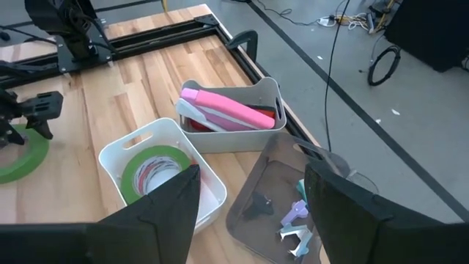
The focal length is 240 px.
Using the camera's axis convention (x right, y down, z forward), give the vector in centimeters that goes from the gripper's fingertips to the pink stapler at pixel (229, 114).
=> (-1.7, -5.1, 31.4)
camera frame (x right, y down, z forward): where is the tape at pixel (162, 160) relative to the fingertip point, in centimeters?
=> (-13.7, 3.1, 31.7)
